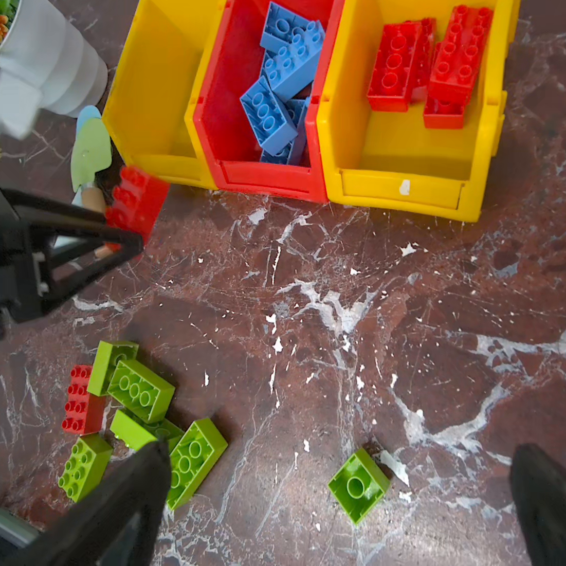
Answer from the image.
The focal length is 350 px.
### Which lies at a greater distance from the gripper's fingertips, the small green brick near [360, 483] or the red studded plastic brick near [462, 46]?
The red studded plastic brick

### Does the distance between the yellow bin near [425, 156] and the gripper's forward line exceed 4 cm? True or false?
True

